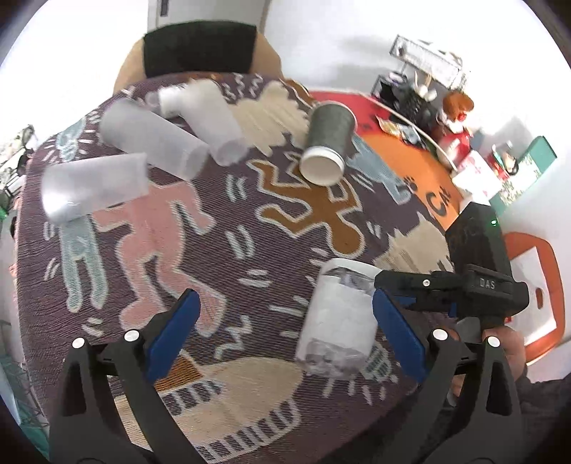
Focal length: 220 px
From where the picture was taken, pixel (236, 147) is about 30 cm away.
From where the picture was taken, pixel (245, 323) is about 21 cm away.
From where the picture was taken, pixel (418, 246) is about 32 cm away.
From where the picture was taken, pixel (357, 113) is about 54 cm away.
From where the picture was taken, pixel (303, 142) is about 39 cm away.
